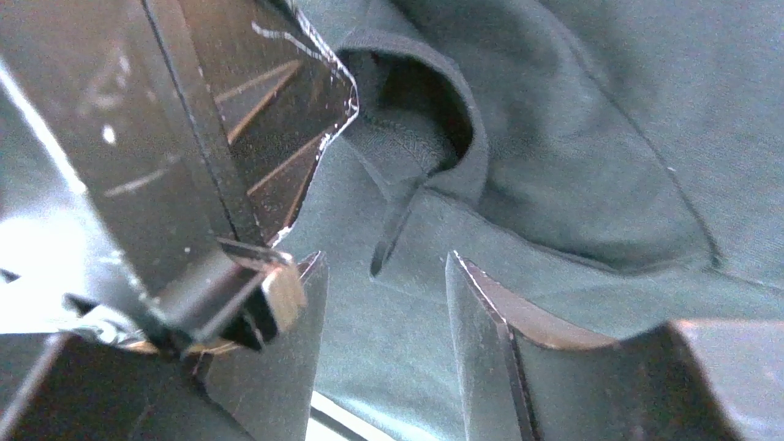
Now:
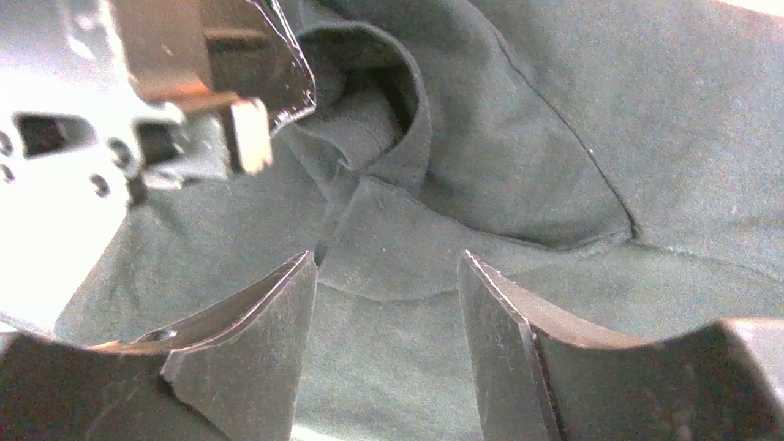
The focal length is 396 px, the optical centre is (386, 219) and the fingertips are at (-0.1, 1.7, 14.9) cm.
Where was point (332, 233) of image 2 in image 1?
[389, 240]
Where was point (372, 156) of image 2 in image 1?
[430, 168]
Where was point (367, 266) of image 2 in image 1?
[424, 273]
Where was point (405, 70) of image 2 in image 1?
[457, 94]
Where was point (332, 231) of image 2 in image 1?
[390, 239]
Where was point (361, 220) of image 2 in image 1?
[418, 230]
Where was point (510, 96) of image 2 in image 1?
[582, 107]
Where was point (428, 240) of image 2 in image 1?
[486, 252]
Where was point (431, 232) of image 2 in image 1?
[489, 245]
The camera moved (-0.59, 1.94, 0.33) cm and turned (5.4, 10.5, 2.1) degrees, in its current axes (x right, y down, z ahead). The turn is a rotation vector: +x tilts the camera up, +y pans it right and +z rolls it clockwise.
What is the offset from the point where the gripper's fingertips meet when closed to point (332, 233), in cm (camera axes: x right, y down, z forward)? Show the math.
Match in image 1: (389, 240)
Lens distortion: small
With the camera's turn undone = (389, 240) rotated by (-5.4, -10.5, -2.1) degrees = (317, 280)
Shift in y = 280 − 233 = 47 px
Pixels from centre = 280 − 219 = 61 px
Depth = (focal length × move down − pixels from centre × move ahead) / shift = (396 × 1.94 − 61 × 0.33) / 47 = (768.24 − 20.13) / 47 = 748.11 / 47 = 15.9 cm
Right of the camera = (x − centre x) × depth / focal length = (332 − 386) × 15.9 / 396 = -2.2 cm
Down from the camera = (y − centre y) × depth / focal length = (233 − 219) × 15.9 / 396 = 0.6 cm
From the fingertips = (right, down, depth) − fingertips = (-2.2, 0.6, 15.9) − (-0.1, 1.7, 14.9) = (-2.1, -1.1, 1.0) cm
Would closing now pinch that exact spot? maybe
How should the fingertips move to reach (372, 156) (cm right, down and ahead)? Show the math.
Match in image 1: (430, 168)
Lens distortion: small
With the camera's turn undone = (430, 168) rotated by (-5.4, -10.5, -2.1) degrees = (356, 206)
Shift in y = 206 − 156 = 50 px
Pixels from centre = 206 − 219 = -13 px
Depth = (focal length × move down − pixels from centre × move ahead) / shift = (396 × 1.94 − (-13) × 0.33) / 50 = (768.24 − (-4.29)) / 50 = 772.53 / 50 = 15.5 cm
Right of the camera = (x − centre x) × depth / focal length = (372 − 386) × 15.5 / 396 = -0.5 cm
Down from the camera = (y − centre y) × depth / focal length = (156 − 219) × 15.5 / 396 = -2.5 cm
From the fingertips = (right, down, depth) − fingertips = (-0.5, -2.5, 15.5) − (-0.1, 1.7, 14.9) = (-0.4, -4.2, 0.6) cm
Would closing now pinch that exact spot? no
